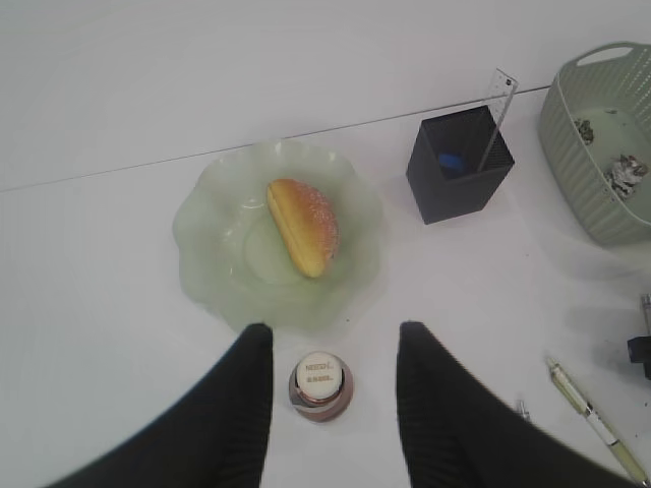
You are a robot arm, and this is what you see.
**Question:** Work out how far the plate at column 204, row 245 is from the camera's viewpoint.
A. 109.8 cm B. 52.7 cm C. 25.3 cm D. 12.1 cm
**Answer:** B.

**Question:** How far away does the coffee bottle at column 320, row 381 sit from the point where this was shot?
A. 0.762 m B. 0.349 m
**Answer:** B.

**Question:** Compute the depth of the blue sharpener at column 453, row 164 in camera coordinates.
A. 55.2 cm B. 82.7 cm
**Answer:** A.

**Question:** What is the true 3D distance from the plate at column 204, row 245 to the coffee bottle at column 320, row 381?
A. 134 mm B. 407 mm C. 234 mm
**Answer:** C.

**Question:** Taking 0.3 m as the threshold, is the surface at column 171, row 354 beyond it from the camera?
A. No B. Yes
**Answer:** B.

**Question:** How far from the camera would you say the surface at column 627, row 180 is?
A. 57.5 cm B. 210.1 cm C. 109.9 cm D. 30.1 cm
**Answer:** A.

